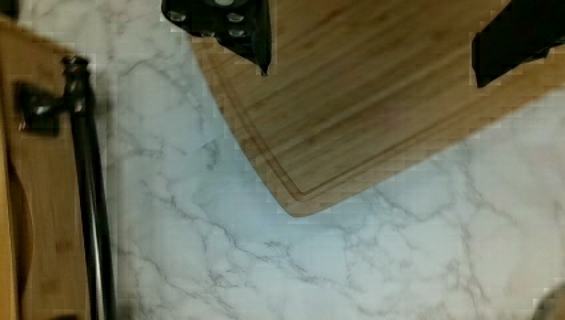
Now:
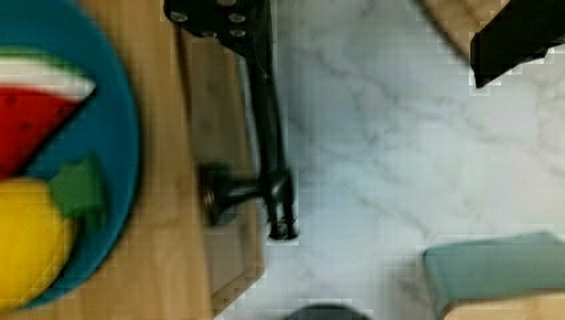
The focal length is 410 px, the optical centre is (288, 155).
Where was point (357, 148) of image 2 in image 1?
[204, 286]
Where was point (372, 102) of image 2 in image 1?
[216, 244]
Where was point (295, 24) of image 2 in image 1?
[153, 174]
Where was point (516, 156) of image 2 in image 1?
[332, 296]
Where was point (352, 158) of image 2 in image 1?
[200, 295]
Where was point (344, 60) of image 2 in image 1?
[193, 207]
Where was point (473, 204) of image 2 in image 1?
out of view
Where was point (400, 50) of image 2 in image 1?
[238, 199]
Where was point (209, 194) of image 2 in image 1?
out of view
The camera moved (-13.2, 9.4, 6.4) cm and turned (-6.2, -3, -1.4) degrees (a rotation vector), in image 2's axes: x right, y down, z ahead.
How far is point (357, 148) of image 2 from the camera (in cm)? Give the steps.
Match in image 1: (204, 286)
Lens distortion: small
Without the rotation = (204, 286) rotated by (6.2, 3, 1.4) degrees = (226, 236)
Shift in x = 226 - 357 = -131 px
Pixels from centre = 226 - 288 = -62 px
Depth = (focal length * move right - pixels from centre * move ahead) / shift = (410 * (-13.2) - (-62) * 6.4) / (-131) = (-5412 - (-396.8)) / (-131) = -5015.2 / (-131) = 38.3 cm
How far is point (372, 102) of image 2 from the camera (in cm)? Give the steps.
Match in image 1: (216, 244)
Lens distortion: small
Without the rotation = (216, 244) rotated by (6.2, 3, 1.4) degrees = (237, 196)
Shift in x = 237 - 372 = -135 px
Pixels from centre = 237 - 288 = -51 px
Depth = (focal length * move right - pixels from centre * move ahead) / shift = (410 * (-13.2) - (-51) * 6.4) / (-135) = (-5412 - (-326.4)) / (-135) = -5085.6 / (-135) = 37.7 cm
